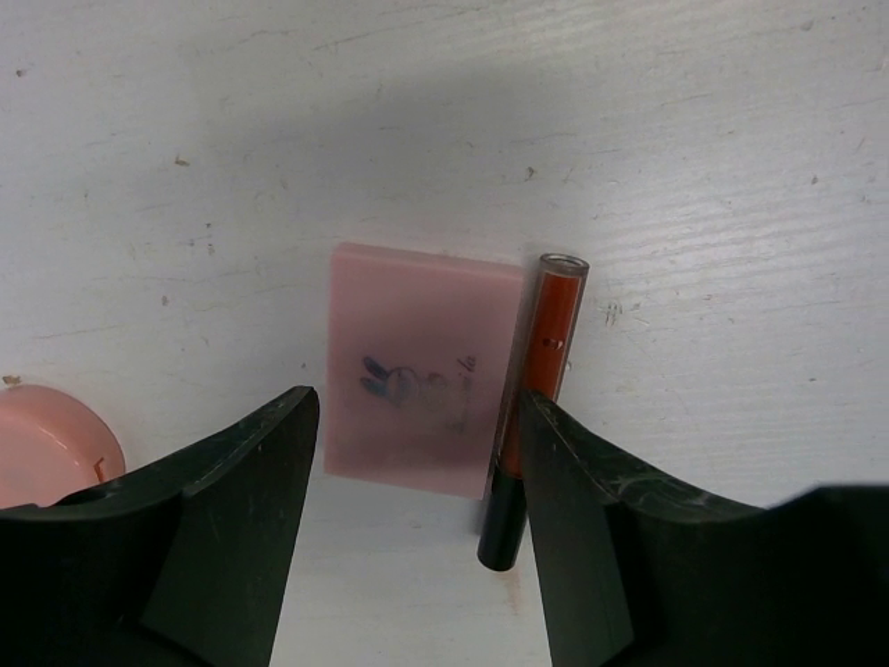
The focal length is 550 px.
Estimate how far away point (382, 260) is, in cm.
14.5
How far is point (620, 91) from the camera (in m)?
0.130
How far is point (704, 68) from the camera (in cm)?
12.6
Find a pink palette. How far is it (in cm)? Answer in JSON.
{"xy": [421, 323], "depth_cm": 15.0}
